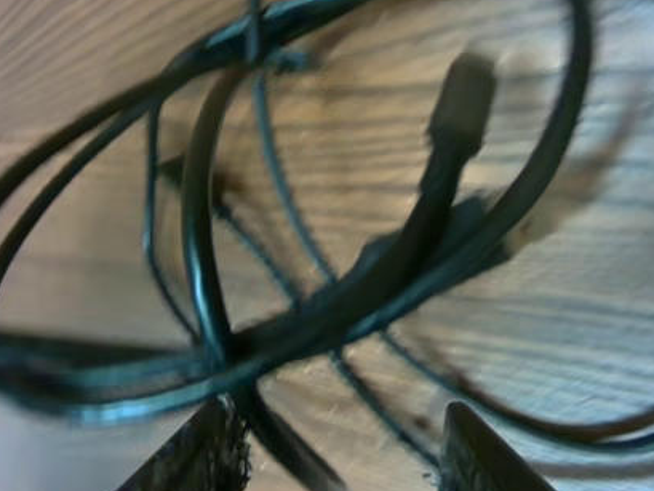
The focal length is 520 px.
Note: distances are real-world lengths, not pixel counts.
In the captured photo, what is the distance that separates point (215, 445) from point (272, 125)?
0.136m

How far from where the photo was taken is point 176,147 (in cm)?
22.4

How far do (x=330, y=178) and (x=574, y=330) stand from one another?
0.091 m

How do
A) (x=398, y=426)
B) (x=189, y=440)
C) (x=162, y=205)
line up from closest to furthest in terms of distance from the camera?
(x=189, y=440)
(x=398, y=426)
(x=162, y=205)

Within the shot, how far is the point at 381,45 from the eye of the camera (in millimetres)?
158

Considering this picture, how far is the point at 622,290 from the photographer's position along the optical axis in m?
0.132

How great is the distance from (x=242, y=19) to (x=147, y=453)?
232mm

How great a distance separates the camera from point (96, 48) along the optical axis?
24.3 cm

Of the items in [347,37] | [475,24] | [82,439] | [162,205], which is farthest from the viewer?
[82,439]

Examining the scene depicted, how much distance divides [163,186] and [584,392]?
18.4 cm

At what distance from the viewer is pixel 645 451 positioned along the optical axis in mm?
137

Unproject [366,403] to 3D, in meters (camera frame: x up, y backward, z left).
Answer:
(-0.058, -0.191, -0.015)

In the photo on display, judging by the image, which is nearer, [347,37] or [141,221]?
[347,37]

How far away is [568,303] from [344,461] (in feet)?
0.362

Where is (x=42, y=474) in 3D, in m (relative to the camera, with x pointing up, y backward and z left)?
(-0.165, -0.384, 0.205)

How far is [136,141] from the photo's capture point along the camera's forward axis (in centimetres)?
23.9

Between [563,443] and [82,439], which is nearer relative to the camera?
[563,443]

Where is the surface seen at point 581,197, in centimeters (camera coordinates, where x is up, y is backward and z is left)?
(1.3, -13.3, -6.7)

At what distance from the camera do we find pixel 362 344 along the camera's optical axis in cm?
18.7

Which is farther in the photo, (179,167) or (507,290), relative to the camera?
(179,167)

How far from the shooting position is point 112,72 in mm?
240

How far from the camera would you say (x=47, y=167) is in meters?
0.288

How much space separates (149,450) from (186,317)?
0.096m
